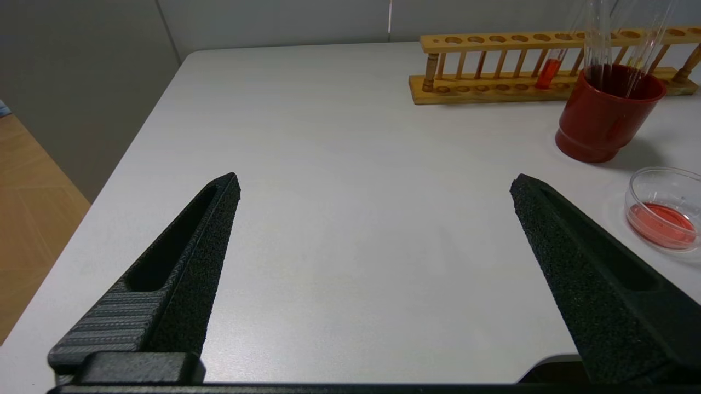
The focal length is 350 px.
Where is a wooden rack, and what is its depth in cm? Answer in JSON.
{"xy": [439, 88], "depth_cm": 44.1}
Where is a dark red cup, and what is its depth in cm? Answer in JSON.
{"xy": [602, 118], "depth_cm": 31.8}
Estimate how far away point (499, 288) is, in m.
0.27
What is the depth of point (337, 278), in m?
0.27
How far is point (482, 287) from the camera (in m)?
0.27
